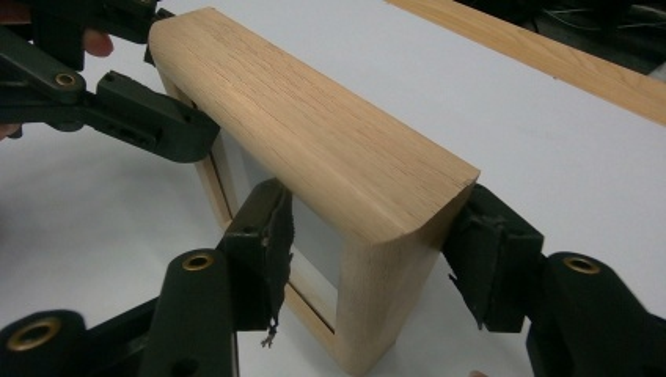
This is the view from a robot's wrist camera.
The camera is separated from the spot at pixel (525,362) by 15.8 cm.
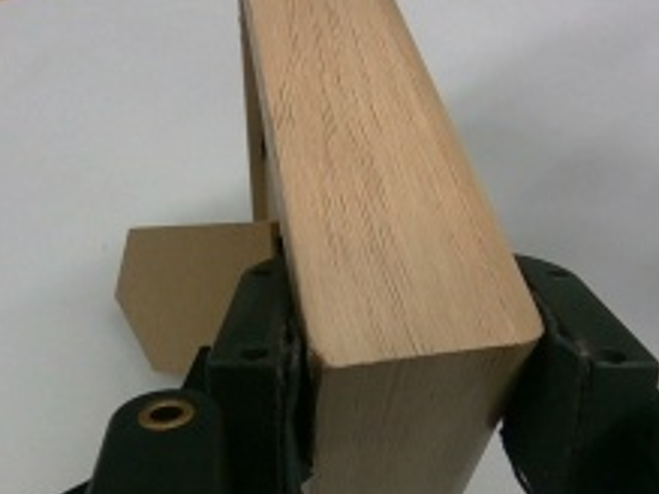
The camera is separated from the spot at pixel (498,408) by 7.6 cm.
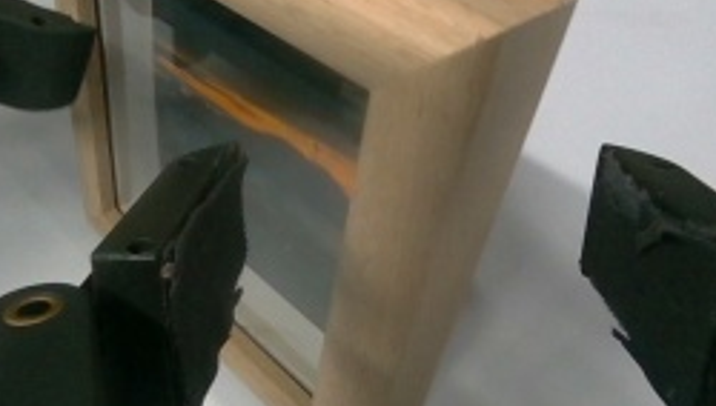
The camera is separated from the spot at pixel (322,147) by 10.3 cm.
